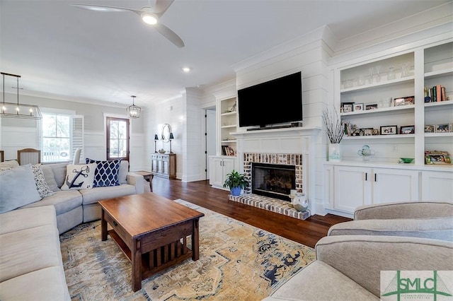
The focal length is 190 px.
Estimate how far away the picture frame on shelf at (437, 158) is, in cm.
251.6
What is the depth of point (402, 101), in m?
2.729
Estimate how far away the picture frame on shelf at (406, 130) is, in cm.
273.0
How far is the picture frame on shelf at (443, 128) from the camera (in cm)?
246.5
